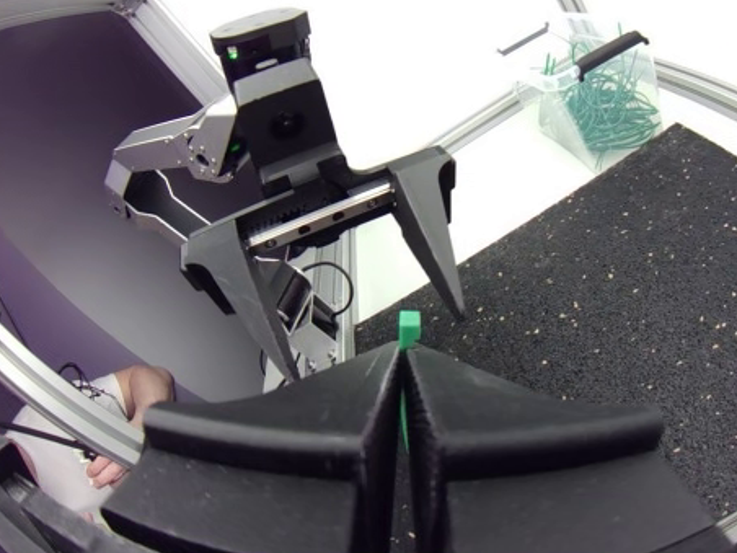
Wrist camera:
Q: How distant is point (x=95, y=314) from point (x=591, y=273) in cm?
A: 152.4
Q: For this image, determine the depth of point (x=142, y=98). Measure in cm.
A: 179.0
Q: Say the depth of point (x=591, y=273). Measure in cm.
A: 35.1
